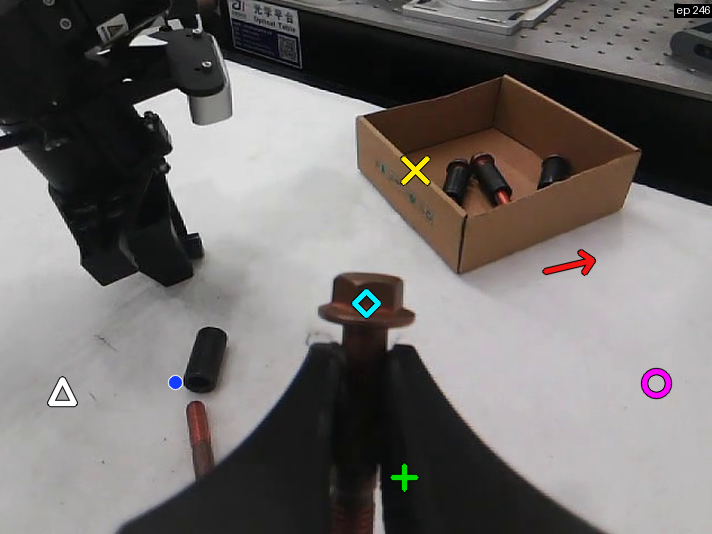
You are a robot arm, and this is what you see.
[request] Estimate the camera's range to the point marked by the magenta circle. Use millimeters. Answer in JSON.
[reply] {"result_mm": 297}
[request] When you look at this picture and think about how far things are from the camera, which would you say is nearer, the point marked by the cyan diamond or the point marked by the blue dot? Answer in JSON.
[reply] {"result": "point marked by the cyan diamond"}
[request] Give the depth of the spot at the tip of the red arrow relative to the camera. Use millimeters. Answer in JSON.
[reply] {"result_mm": 368}
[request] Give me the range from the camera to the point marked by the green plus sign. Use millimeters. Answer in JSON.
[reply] {"result_mm": 89}
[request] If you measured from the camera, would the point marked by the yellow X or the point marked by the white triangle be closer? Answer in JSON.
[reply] {"result": "point marked by the white triangle"}
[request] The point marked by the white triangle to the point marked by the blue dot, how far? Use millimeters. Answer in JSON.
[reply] {"result_mm": 62}
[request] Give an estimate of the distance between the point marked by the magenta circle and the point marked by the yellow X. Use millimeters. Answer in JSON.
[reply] {"result_mm": 188}
